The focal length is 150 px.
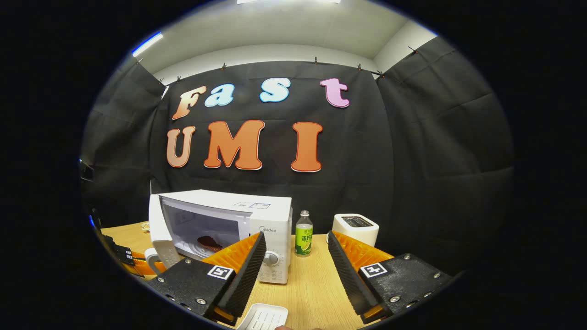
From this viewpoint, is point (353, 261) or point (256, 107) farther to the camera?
point (256, 107)

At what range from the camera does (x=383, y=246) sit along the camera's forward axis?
67.6 centimetres

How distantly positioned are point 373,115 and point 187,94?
4.537 ft

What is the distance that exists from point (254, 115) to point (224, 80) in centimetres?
47.9

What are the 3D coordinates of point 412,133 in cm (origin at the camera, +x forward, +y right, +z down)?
(61.6, 68.6, -23.5)

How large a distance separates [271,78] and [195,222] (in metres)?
1.042

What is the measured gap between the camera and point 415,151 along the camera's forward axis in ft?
1.973

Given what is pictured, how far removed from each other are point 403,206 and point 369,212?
21.3cm

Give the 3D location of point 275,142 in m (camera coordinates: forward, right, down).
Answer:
(0.766, -0.102, -0.160)

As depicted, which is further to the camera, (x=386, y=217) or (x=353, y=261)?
(x=386, y=217)

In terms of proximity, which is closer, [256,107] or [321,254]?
[321,254]

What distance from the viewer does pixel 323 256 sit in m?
0.468

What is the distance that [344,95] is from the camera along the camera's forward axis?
0.810m

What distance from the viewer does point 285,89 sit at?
31.02 inches

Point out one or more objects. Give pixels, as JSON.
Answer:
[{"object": "bench", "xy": [312, 294]}, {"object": "white tray", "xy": [263, 317]}]

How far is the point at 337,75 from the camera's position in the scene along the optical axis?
0.825 m

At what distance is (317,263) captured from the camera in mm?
414

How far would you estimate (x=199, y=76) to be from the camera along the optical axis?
2.584 ft
